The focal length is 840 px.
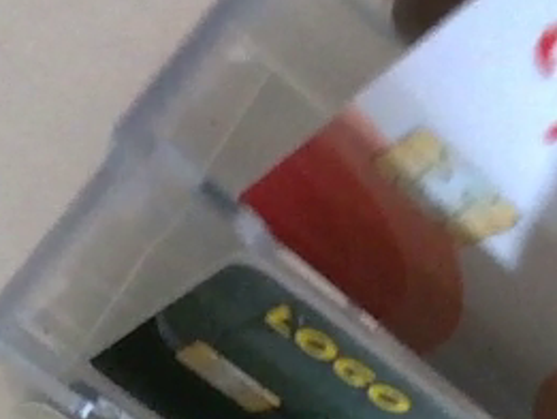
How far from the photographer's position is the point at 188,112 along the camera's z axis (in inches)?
5.14

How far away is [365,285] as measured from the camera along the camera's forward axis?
0.272 feet

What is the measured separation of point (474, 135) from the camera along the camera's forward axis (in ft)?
0.196

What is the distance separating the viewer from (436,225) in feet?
0.229

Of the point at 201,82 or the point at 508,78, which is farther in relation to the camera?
the point at 201,82

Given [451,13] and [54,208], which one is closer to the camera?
[451,13]

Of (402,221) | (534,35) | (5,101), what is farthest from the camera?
(5,101)

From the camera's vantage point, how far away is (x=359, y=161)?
2.73 inches

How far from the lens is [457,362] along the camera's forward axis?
3.30 inches

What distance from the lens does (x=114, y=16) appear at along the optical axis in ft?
0.432

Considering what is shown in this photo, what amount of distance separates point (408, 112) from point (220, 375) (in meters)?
0.039

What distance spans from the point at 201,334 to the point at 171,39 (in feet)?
0.208

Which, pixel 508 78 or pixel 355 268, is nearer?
pixel 508 78

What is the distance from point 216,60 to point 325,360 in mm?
66

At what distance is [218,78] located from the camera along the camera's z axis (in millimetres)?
130

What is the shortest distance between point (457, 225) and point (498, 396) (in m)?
0.026

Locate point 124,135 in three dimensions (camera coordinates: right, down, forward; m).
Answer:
(-0.024, -0.011, 0.132)

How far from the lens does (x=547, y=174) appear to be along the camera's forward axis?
0.059m

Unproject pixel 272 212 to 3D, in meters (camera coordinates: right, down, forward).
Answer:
(-0.001, 0.000, 0.083)

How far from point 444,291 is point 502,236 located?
0.039ft

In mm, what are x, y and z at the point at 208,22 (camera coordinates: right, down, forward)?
(-11, -29, 133)

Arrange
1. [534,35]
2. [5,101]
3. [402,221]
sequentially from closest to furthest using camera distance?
1. [534,35]
2. [402,221]
3. [5,101]
